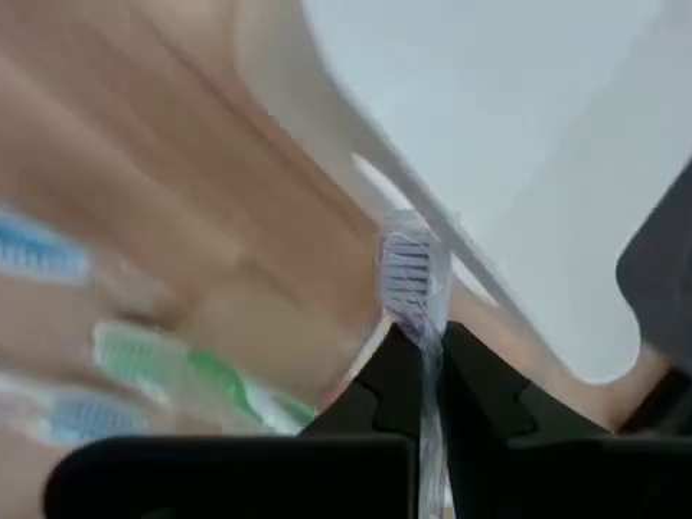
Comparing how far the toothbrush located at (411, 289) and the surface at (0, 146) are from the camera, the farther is the surface at (0, 146).
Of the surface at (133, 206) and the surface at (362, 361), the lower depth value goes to the surface at (133, 206).
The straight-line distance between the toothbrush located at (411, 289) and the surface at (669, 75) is 6.9 inches.
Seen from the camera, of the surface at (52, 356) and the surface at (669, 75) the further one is the surface at (669, 75).
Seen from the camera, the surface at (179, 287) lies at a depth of 6.7 inches.
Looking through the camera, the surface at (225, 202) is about 6.5 inches away.
